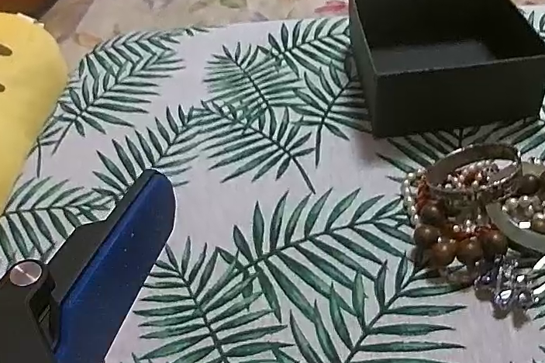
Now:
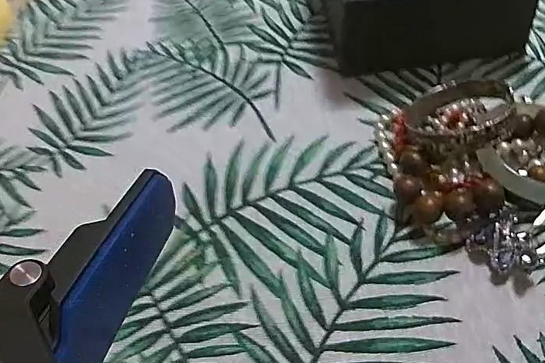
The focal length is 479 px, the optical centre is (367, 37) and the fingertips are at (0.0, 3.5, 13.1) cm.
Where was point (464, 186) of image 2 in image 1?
[475, 235]
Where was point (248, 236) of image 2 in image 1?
[289, 272]
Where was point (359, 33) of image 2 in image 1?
[389, 100]
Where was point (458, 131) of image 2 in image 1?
[471, 188]
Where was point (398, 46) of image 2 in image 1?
[425, 111]
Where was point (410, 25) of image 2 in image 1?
[434, 94]
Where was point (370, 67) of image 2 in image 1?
[399, 129]
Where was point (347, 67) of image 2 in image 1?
[379, 129]
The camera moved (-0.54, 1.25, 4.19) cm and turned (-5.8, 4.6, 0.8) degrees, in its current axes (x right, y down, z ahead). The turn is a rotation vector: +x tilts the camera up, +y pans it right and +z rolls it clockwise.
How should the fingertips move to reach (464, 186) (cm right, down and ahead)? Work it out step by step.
Match in image 1: (475, 235)
Lens distortion: too large to triangulate
Depth ≈ 20.5 cm
Right of the camera ≈ 4.4 cm
Down from the camera ≈ 6.7 cm
From the fingertips = (right, down, depth) − fingertips = (4.4, 6.7, 20.5) − (0.0, 3.5, 13.1) = (4.4, 3.2, 7.4) cm
Between the fingers? no
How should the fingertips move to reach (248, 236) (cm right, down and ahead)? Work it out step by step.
Match in image 1: (289, 272)
Lens distortion: too large to triangulate
Depth ≈ 20.2 cm
Right of the camera ≈ -5.5 cm
Down from the camera ≈ 9.2 cm
From the fingertips = (right, down, depth) − fingertips = (-5.5, 9.2, 20.2) − (0.0, 3.5, 13.1) = (-5.5, 5.7, 7.1) cm
Between the fingers? no
